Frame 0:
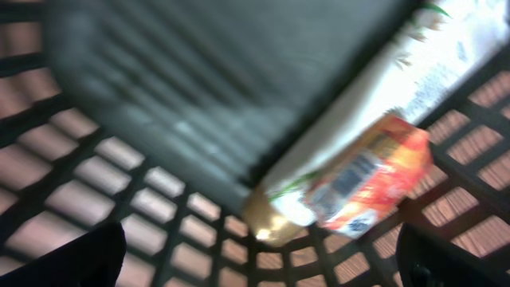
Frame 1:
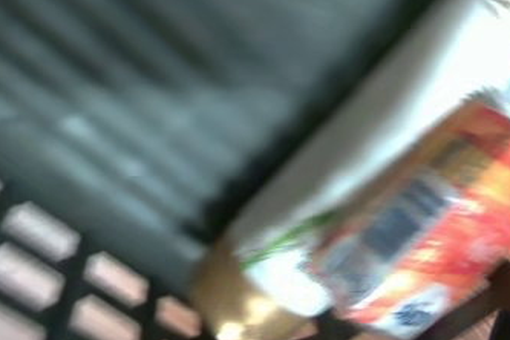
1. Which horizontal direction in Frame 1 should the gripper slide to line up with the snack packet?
right
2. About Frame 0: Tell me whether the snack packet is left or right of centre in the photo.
right
